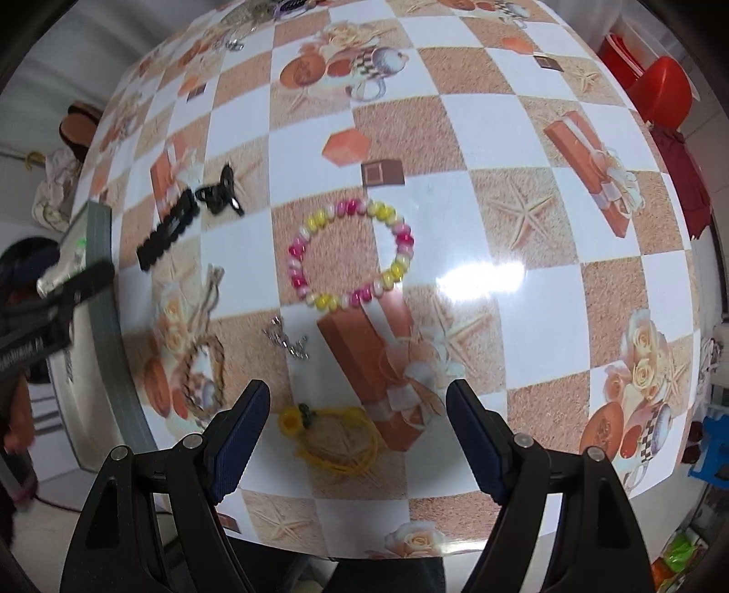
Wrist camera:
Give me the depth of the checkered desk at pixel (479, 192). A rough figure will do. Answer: 6 in
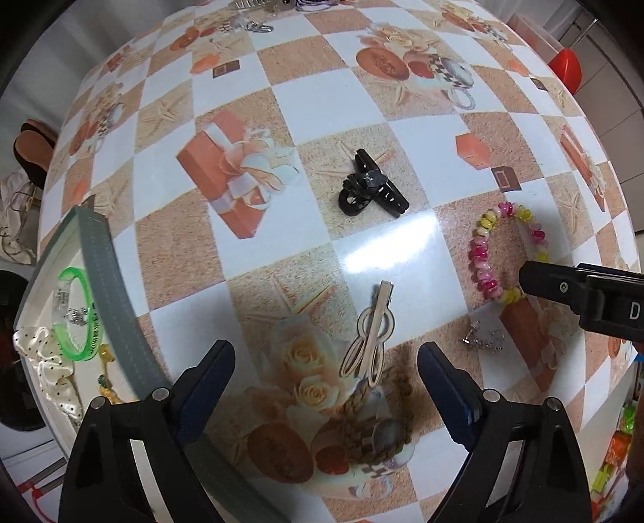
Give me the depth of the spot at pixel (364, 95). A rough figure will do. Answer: 6 in
